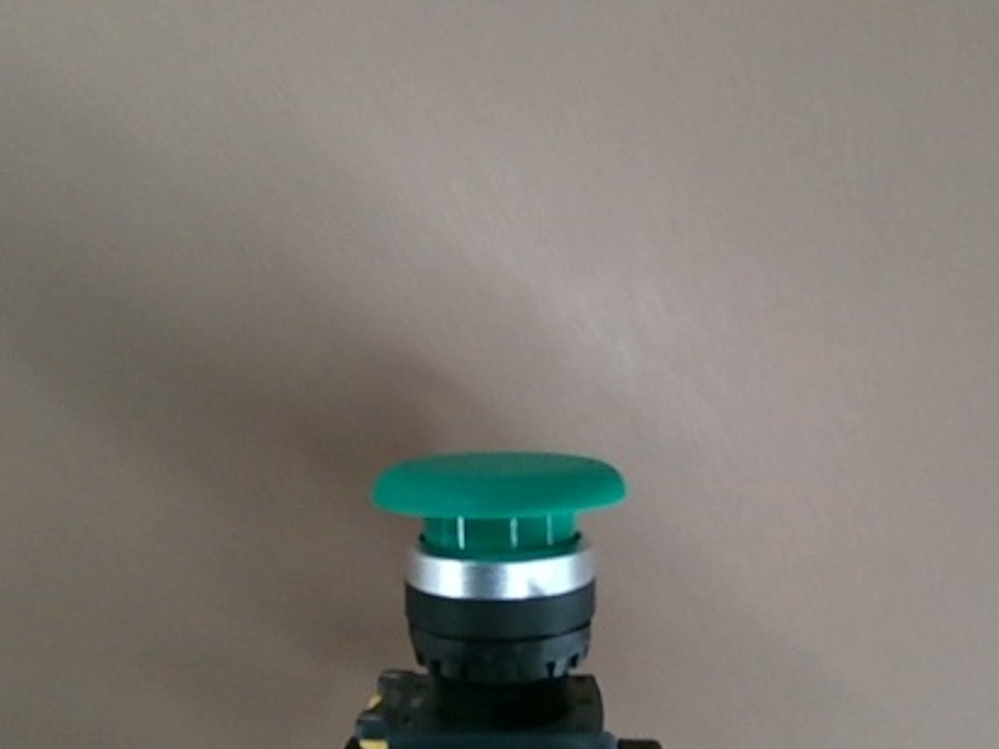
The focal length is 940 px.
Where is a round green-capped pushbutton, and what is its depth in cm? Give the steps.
Location: (499, 509)
Opposite edges: (380, 507), (604, 507)
Size in the image = 604 - 380 = 224 px
Real size ≈ 3.5 cm
Distance = focal length × real size / size in the image = 940 × 3.5 / 224 = 14.7 cm
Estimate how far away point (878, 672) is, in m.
0.275
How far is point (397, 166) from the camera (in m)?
0.239
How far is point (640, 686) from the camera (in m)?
0.267
